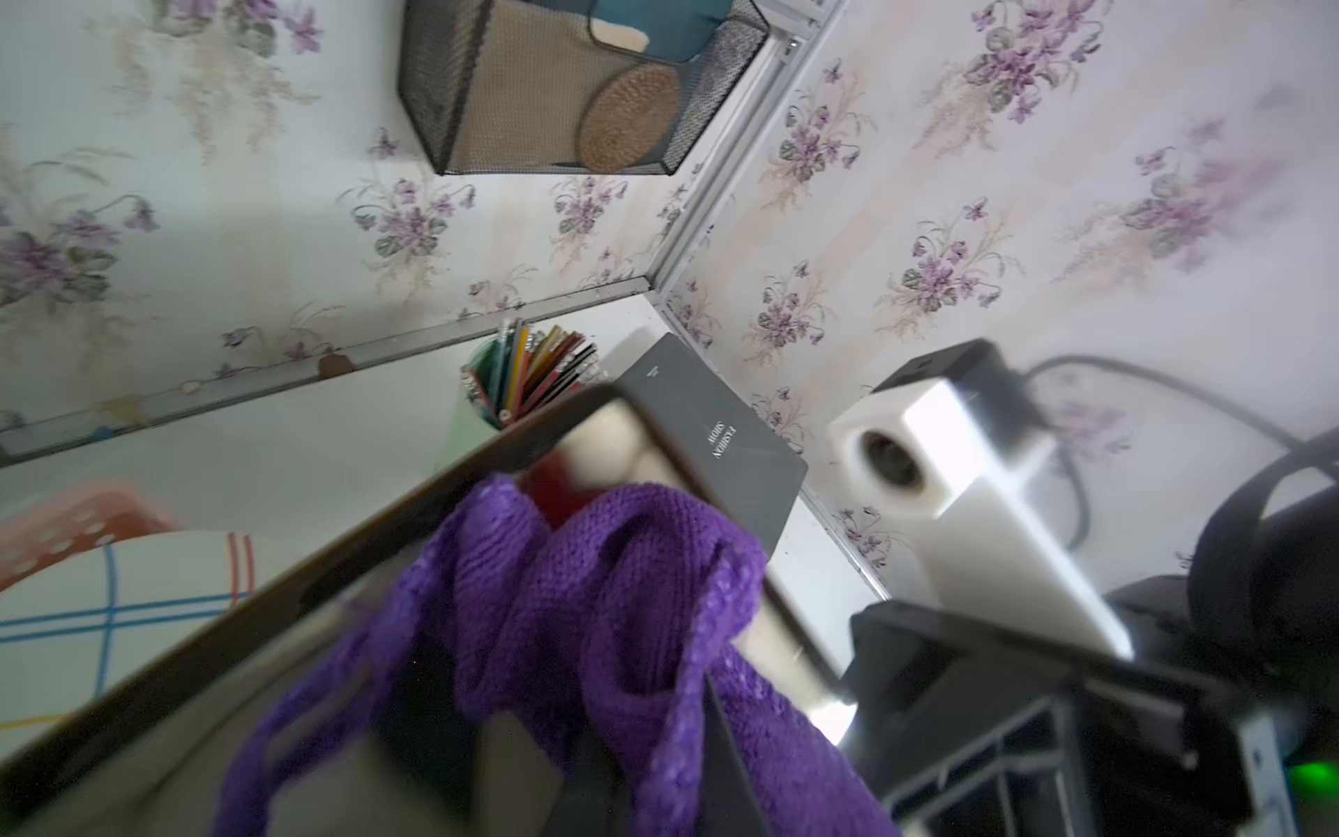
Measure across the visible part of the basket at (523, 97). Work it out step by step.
Actual size ≈ 28.4 cm
Opposite edges: (397, 87), (734, 87)
Size in the image = 734 - 397 = 337 px
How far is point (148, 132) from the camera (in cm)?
28.1
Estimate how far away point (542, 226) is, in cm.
57.2
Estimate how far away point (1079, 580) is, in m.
0.123
